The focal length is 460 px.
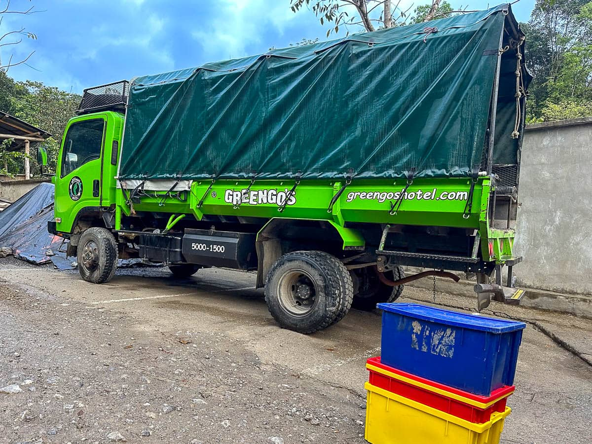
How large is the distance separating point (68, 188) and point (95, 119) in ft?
4.77

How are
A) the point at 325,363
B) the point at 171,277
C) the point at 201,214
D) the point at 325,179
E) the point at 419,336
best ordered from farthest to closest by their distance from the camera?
1. the point at 171,277
2. the point at 201,214
3. the point at 325,179
4. the point at 325,363
5. the point at 419,336

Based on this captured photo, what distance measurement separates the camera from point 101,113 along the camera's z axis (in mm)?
7672

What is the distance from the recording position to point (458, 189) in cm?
431

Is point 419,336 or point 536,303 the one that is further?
point 536,303

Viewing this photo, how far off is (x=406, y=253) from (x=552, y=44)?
22589 millimetres

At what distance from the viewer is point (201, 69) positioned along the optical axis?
637cm

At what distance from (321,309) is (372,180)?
1.50 meters

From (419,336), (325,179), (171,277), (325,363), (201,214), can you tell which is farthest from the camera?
(171,277)

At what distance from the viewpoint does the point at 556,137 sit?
7250mm

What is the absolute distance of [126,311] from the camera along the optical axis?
5.92 metres

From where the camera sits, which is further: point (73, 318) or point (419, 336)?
point (73, 318)

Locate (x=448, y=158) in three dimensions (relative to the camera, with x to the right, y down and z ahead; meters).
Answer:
(1.46, -0.61, 4.40)

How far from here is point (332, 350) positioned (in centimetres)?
478

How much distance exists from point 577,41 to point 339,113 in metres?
22.9

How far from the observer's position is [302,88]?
18.0 feet

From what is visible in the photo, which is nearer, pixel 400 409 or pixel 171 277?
pixel 400 409

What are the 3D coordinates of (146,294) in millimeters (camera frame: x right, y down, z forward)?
(-2340, 1141, 7195)

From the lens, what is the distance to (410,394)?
8.76ft

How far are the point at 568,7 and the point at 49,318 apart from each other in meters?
26.6

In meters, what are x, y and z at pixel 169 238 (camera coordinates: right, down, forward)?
(-1.93, 0.24, 7.01)

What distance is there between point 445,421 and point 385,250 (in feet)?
8.70

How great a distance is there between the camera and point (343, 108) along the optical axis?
515cm
